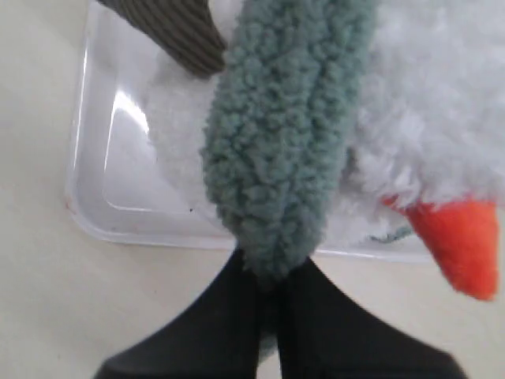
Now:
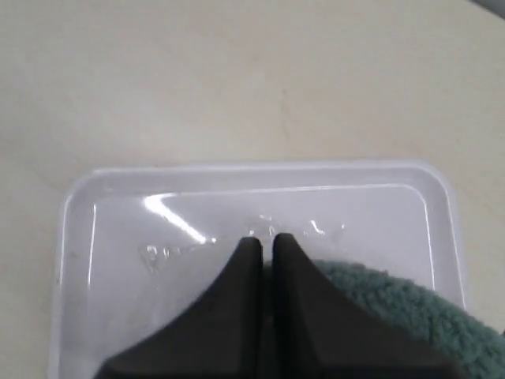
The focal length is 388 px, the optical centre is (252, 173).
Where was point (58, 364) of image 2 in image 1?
[84, 119]
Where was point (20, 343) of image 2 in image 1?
[44, 91]
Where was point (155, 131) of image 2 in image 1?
out of view
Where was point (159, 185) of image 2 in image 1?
out of view
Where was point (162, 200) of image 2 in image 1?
out of view
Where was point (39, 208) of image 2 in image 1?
out of view
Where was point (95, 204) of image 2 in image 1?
out of view
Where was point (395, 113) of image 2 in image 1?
out of view
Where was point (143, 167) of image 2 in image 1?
out of view
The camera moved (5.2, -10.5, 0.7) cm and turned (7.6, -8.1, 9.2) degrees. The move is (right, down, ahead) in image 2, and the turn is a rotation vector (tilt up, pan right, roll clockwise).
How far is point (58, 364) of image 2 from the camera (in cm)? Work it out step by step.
In image 1: (84, 119)
Lens distortion: small
Corrected for the turn = (84, 119) rotated by (-7.6, 8.1, -9.2) degrees = (144, 194)
Parallax in y = 194 - 364 = -170 px
Pixels from centre = 194 - 173 = 21 px
Depth = (focal length × move down - pixels from centre × move ahead) / parallax = (388 × (-10.5) - 21 × 0.7) / (-170) = (-4074 - 14.7) / (-170) = -4088.7 / (-170) = 24.1 cm
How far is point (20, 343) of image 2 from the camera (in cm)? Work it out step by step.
In image 1: (44, 91)
Lens distortion: small
Corrected for the turn = (44, 91) rotated by (-7.6, 8.1, -9.2) degrees = (107, 174)
Parallax in y = 174 - 343 = -169 px
Pixels from centre = 174 - 173 = 1 px
Depth = (focal length × move down - pixels from centre × move ahead) / parallax = (388 × (-10.5) - 1 × 0.7) / (-169) = (-4074 - 0.7) / (-169) = -4074.7 / (-169) = 24.1 cm
